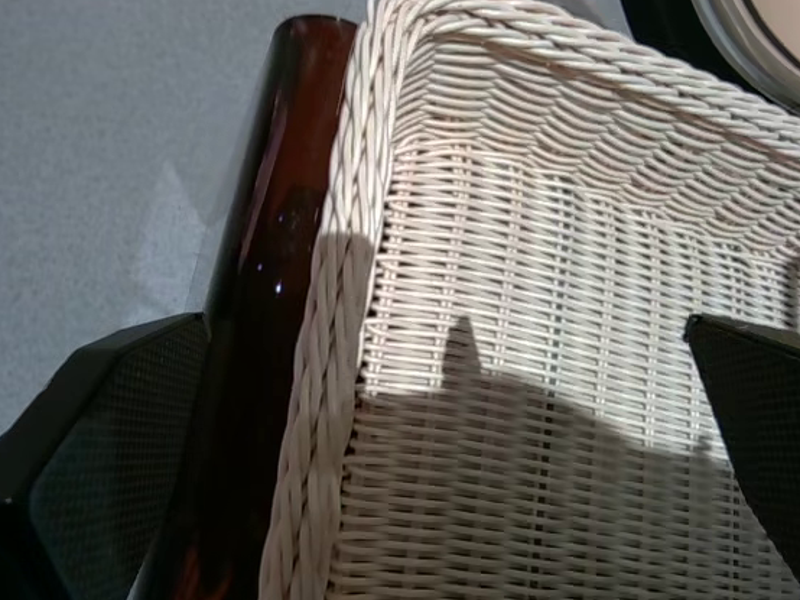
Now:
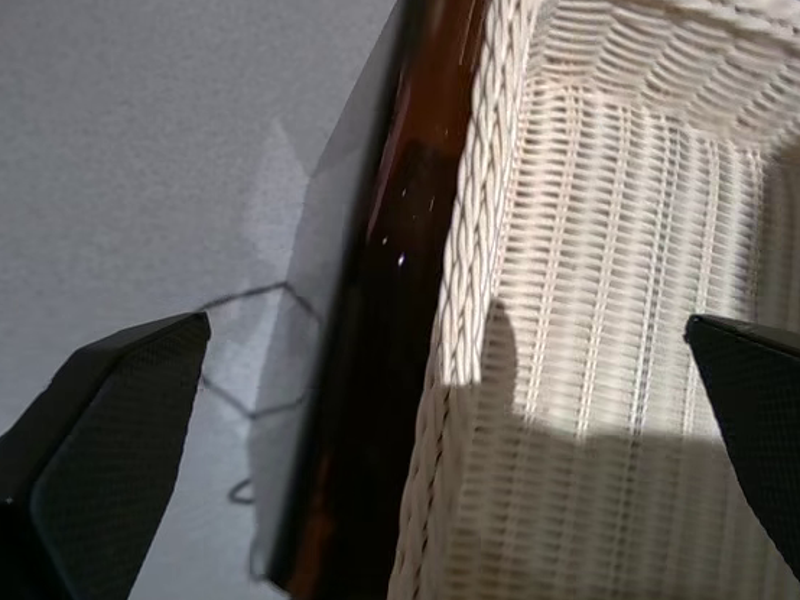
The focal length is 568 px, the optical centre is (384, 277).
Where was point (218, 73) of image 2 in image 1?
[104, 112]
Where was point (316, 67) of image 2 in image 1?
[213, 108]
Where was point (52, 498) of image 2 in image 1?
on the gripper
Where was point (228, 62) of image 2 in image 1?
[115, 101]
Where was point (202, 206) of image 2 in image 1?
[83, 257]
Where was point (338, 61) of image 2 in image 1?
[237, 102]
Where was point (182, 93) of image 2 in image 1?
[62, 133]
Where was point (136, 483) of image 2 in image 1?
on the gripper
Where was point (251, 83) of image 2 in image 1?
[141, 123]
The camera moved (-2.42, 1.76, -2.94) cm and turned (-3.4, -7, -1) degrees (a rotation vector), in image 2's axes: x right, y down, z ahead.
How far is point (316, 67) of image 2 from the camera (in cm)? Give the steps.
Same point in image 1: (213, 108)
Lens distortion: small
Without the rotation = (213, 108) rotated by (3.4, 7, 1) degrees = (287, 74)
Disparity in x = 287 - 316 = -29 px
Pixels from centre = 287 - 384 = -97 px
Depth = (focal length * move right - pixels from centre * move ahead) / disparity = (568 * (-2.42) - (-97) * (-2.94)) / (-29) = (-1374.56 - 285.18) / (-29) = -1659.74 / (-29) = 57.2 cm
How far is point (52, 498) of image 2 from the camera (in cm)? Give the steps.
Same point in image 1: it moves with the camera, so can't triangulate
Depth ~ 6.5 cm
